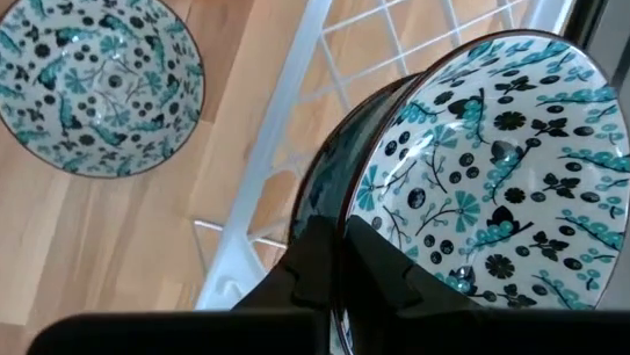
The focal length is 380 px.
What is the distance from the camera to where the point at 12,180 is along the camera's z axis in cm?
26.2

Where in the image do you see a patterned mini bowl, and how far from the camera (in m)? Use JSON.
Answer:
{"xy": [504, 166], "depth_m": 0.161}

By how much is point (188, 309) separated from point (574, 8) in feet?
1.649

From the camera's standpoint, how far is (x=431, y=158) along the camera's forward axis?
0.512 ft

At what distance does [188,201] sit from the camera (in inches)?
12.15

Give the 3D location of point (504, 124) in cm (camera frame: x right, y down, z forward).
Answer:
(7.7, -2.1, 15.4)

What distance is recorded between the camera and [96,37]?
0.817 ft

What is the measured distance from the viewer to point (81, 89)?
255 millimetres

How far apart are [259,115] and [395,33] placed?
0.148 m

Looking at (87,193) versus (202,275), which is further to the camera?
(202,275)

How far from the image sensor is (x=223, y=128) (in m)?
0.307

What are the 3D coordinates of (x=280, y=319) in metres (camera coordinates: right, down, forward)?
(-0.003, 0.013, 0.035)

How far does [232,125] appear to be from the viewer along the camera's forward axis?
12.17 inches

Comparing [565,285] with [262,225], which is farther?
[262,225]

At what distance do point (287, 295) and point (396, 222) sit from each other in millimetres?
97

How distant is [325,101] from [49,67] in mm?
208

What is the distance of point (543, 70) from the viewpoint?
132 mm

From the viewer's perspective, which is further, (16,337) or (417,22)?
(417,22)
